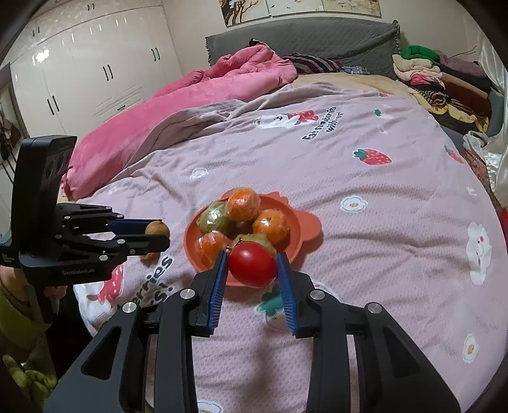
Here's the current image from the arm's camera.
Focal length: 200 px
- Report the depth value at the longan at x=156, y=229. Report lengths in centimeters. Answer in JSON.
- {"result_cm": 17.9}
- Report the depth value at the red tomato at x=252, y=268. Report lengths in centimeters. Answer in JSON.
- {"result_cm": 11.1}
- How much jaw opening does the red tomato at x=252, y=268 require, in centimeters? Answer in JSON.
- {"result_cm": 3.2}
